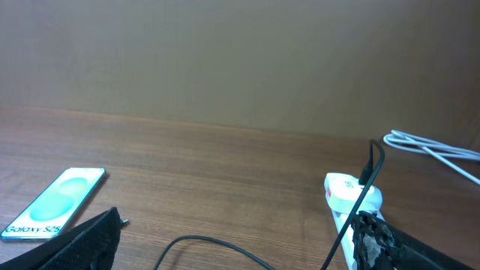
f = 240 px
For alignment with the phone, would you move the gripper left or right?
Left
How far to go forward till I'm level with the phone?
Approx. 16.8 cm
